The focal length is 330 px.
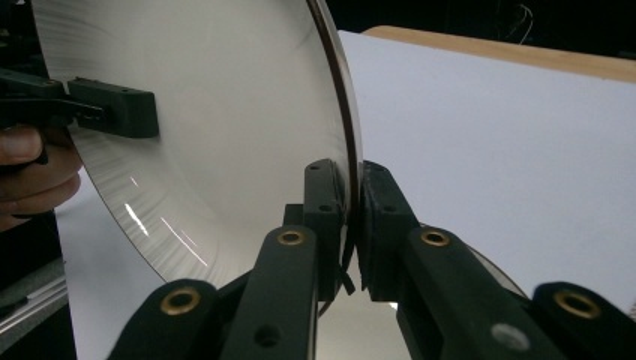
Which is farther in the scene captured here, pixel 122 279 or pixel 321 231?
pixel 122 279

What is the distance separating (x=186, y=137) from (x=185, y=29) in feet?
0.173

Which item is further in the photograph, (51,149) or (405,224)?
(51,149)

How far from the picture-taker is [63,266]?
0.259 metres

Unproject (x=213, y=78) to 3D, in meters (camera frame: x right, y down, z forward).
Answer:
(-0.045, -0.045, 0.141)

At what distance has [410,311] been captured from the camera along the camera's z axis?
0.071 m

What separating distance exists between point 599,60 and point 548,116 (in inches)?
5.47

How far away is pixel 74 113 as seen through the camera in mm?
158

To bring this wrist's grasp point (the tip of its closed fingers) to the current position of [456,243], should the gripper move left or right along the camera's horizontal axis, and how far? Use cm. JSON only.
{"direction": "right", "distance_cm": 2.0}

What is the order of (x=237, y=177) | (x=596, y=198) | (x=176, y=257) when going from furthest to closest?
(x=596, y=198), (x=176, y=257), (x=237, y=177)

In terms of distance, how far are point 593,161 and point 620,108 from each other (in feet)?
0.267

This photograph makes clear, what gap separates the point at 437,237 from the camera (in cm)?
7.1

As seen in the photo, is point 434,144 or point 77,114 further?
point 434,144

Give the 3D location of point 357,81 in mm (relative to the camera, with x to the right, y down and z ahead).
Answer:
(53, -128, 418)

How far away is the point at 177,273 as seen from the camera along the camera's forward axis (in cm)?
18.2

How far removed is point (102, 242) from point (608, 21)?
172.4cm

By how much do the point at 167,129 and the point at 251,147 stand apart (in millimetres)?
59

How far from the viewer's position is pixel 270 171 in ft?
0.449

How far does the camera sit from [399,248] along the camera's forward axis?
0.077m

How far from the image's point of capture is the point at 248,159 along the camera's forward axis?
0.477 feet

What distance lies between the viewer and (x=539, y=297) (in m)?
0.057

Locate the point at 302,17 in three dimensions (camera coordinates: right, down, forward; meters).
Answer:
(-0.004, -0.050, 0.098)

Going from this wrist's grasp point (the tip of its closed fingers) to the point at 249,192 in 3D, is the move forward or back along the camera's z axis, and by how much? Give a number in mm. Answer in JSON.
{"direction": "forward", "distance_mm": 41}

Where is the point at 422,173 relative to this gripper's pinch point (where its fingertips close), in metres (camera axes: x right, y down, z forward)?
(0.079, -0.015, 0.157)

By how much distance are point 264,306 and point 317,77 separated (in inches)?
2.90

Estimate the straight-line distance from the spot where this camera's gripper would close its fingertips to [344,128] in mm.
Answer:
37

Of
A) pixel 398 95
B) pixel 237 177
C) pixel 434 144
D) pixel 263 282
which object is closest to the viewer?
pixel 263 282
